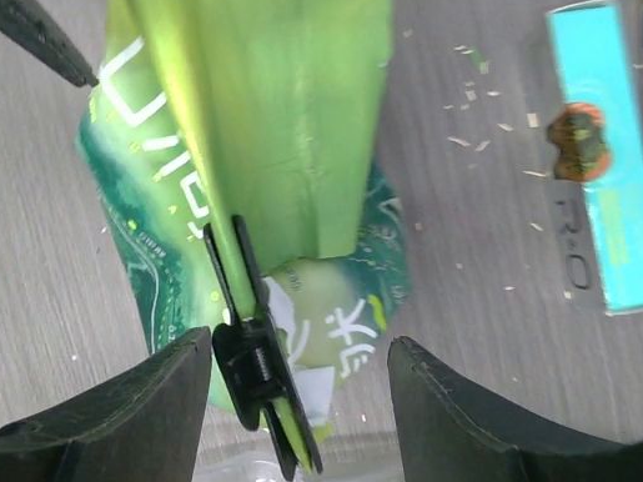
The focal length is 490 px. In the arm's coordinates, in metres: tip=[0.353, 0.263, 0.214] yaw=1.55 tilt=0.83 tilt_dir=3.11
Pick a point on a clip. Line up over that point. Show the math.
Clip: pixel (259, 365)
Spot straight below the gripper: (299, 321)
Error right in the image ≈ -0.014 m
Error up in the image ≈ -0.010 m
Image right, in the arm's axes = (cos(yaw), sin(yaw)) = (cos(1.55), sin(1.55)) = (0.021, 1.000)
Image up, in the arm's axes = (-sin(yaw), cos(yaw)) = (-1.000, 0.021)
Move = error right × image right + error up × image up = -0.014 × (0.021, 1.000) + (-0.010) × (-1.000, 0.021) = (0.010, -0.014) m
New position = tip + move = (0.353, 0.263) + (0.010, -0.014) = (0.363, 0.249) m
Distance to move = √(0.010² + (-0.014)²) = 0.017 m
Lined up to begin with (within 0.02 m)? 0.017 < 0.02, so yes
